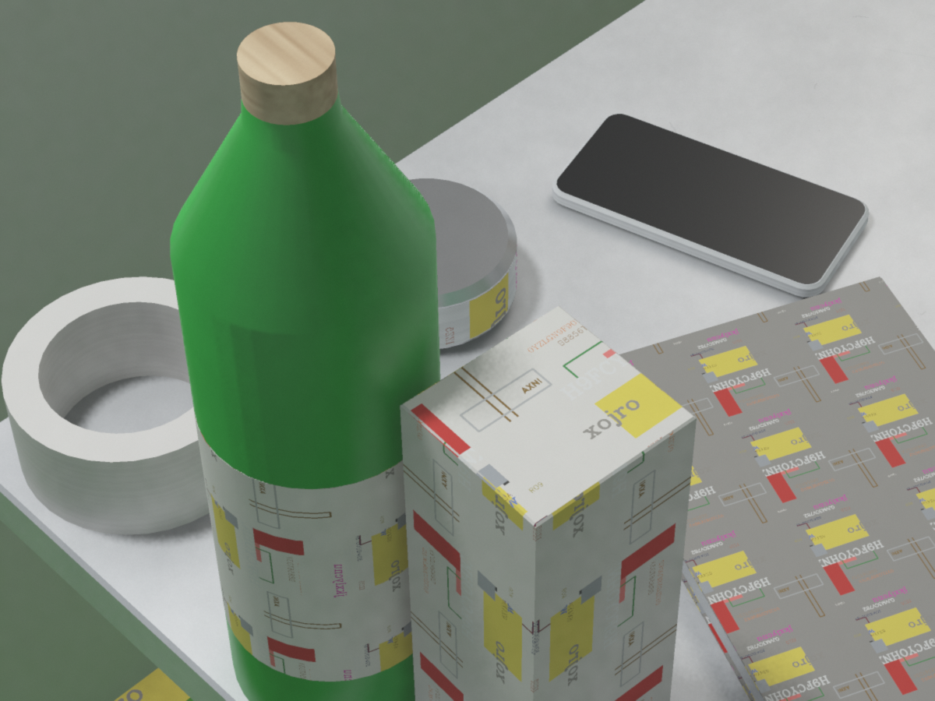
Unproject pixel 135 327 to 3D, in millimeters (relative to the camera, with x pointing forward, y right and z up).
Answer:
(995, -146, 10)

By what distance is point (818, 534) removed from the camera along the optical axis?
933mm

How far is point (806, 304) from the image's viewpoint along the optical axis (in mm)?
1023

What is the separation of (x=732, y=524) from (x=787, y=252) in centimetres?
17.2

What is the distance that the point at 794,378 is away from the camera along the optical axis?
3.258 ft

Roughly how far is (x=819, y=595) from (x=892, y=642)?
0.04 m

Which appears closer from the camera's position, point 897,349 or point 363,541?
point 363,541

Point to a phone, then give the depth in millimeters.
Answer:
(712,204), 1078 millimeters

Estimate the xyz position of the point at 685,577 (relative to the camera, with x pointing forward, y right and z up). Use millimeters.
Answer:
(936, 91, -94)

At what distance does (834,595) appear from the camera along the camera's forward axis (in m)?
0.91

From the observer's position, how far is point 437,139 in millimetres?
1125

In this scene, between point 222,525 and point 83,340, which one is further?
point 83,340

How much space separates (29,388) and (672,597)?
301mm

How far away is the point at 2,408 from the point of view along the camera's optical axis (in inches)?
60.31

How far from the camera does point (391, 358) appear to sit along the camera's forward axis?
740 mm

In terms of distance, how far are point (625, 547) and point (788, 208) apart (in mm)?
354

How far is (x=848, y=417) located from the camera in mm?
977

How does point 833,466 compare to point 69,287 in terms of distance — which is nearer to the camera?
point 833,466
